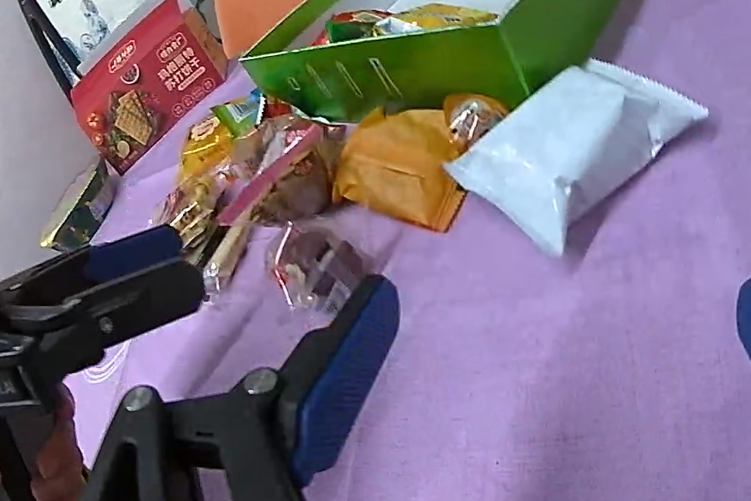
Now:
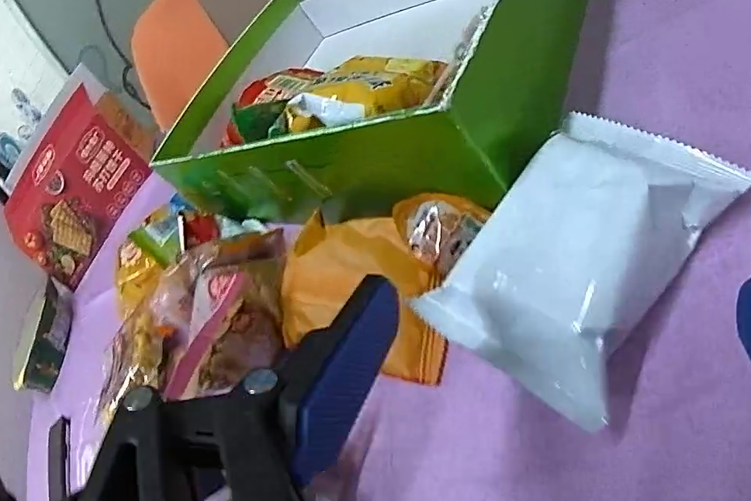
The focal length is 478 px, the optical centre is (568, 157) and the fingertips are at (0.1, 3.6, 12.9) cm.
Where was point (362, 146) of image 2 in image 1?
[431, 54]
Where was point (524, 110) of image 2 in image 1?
[553, 51]
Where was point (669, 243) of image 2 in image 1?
[633, 143]
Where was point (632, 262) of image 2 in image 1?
[601, 142]
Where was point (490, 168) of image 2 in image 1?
[520, 79]
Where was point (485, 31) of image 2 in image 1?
out of view
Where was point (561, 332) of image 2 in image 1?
[542, 183]
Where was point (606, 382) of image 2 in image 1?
[567, 223]
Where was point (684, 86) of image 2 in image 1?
[679, 57]
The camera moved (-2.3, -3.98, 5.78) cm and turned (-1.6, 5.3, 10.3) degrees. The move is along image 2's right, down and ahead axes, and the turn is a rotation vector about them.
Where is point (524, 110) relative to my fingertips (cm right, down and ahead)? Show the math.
Match in image 1: (553, 51)
Lens distortion: small
With the camera's turn undone = (553, 51) rotated by (1.6, -5.3, -10.3) degrees = (488, 44)
Shift in y = 44 - 110 = -66 px
Pixels from centre = 44 - 157 = -113 px
Depth = (focal length * move down - pixels from centre * move ahead) / shift = (478 * (-3.98) - (-113) * 5.78) / (-66) = (-1902.44 - (-653.14)) / (-66) = -1249.3 / (-66) = 18.9 cm
Right of the camera = (x - centre x) * depth / focal length = (524 - 568) * 18.9 / 478 = -1.7 cm
Down from the camera = (y - centre y) * depth / focal length = (110 - 157) * 18.9 / 478 = -1.9 cm
From the fingertips = (right, down, depth) - fingertips = (-1.7, -1.9, 18.9) - (0.1, 3.6, 12.9) = (-1.8, -5.5, 6.0) cm
Would closing now pinch that exact spot? no
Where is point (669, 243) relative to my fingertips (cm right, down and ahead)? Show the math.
Match in image 1: (633, 143)
Lens distortion: small
With the camera's turn undone = (633, 143) rotated by (1.6, -5.3, -10.3) degrees = (584, 122)
Shift in y = 122 - 243 = -121 px
Pixels from centre = 122 - 157 = -35 px
Depth = (focal length * move down - pixels from centre * move ahead) / shift = (478 * (-3.98) - (-35) * 5.78) / (-121) = (-1902.44 - (-202.3)) / (-121) = -1700.14 / (-121) = 14.1 cm
Right of the camera = (x - centre x) * depth / focal length = (669 - 568) * 14.1 / 478 = 3.0 cm
Down from the camera = (y - centre y) * depth / focal length = (243 - 157) * 14.1 / 478 = 2.5 cm
From the fingertips = (right, down, depth) - fingertips = (3.0, 2.5, 14.1) - (0.1, 3.6, 12.9) = (2.9, -1.1, 1.2) cm
Would closing now pinch that exact spot? maybe
